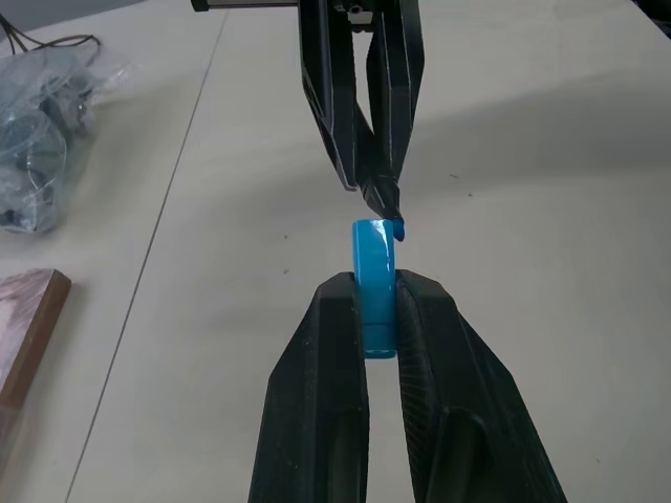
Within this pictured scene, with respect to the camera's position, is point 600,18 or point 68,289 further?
point 600,18

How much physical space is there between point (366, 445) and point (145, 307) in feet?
0.746

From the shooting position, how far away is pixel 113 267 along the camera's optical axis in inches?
10.92

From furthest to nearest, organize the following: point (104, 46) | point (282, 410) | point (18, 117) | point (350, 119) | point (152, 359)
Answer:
point (104, 46)
point (18, 117)
point (152, 359)
point (350, 119)
point (282, 410)

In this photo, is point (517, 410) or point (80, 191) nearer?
point (517, 410)

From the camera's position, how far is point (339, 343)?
0.070m

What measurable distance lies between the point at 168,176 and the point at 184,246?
81 millimetres

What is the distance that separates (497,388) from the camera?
0.213 feet

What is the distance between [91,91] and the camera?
364 millimetres

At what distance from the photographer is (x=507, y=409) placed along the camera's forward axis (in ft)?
0.204

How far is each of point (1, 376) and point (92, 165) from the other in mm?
193

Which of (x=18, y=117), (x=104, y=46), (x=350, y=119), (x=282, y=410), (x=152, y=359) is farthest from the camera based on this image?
(x=104, y=46)

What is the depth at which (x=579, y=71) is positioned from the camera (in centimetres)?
29.7

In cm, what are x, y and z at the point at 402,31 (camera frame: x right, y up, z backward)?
(2.1, 7.1, -13.1)

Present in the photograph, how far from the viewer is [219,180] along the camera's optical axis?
1.012 feet

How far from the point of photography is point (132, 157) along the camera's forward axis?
0.348m

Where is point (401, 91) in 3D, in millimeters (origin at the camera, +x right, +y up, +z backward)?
(20, 50, -127)

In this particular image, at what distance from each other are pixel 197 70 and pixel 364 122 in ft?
1.142

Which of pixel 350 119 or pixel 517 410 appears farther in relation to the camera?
pixel 350 119

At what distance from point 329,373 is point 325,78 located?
92 millimetres

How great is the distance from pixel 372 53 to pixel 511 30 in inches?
10.52

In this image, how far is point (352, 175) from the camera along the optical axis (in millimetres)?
120

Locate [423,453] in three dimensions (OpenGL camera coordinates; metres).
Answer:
(0.014, -0.032, -0.065)
